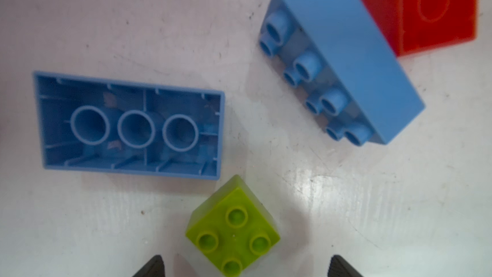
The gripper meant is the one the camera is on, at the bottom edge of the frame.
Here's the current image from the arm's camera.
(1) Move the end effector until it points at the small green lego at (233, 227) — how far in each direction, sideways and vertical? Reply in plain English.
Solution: 0 cm to the left and 3 cm up.
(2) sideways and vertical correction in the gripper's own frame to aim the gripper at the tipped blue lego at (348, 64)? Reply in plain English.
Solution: Aligning the claw with the tipped blue lego at (348, 64) in gripper coordinates takes 4 cm to the right and 9 cm up.
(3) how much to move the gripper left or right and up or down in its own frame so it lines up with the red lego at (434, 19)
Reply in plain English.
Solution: The sideways and vertical offset from the gripper's axis to the red lego at (434, 19) is 7 cm to the right and 10 cm up.
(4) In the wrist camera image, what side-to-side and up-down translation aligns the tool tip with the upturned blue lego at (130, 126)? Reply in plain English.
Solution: Jog 4 cm to the left and 6 cm up.
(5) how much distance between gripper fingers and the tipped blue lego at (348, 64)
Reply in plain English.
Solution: About 9 cm.
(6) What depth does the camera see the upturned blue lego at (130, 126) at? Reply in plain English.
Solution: The upturned blue lego at (130, 126) sits about 7 cm away.
